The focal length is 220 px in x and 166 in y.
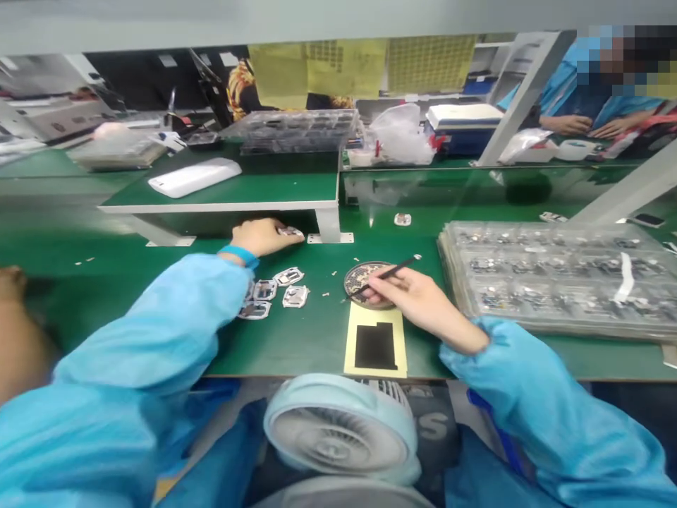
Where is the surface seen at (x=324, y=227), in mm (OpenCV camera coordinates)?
(-26, -67, 417)

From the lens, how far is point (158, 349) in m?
0.236

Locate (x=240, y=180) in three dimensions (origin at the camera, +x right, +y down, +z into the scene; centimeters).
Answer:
(-18.8, -18.8, 42.9)

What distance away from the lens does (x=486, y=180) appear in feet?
2.736

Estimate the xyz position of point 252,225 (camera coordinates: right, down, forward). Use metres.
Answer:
(-0.149, -0.065, 0.386)

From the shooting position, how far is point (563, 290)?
11.35 inches

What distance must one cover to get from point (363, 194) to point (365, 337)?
27.65 inches

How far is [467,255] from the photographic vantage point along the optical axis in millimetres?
355

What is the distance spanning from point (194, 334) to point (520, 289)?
0.426 metres

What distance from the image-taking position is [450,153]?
717mm

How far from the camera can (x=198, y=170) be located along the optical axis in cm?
39.7

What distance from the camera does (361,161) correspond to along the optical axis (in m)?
0.718

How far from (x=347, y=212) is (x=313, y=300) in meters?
0.592

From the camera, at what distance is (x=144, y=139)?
2.782 ft

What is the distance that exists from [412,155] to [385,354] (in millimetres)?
757

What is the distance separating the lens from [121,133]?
88.8 centimetres
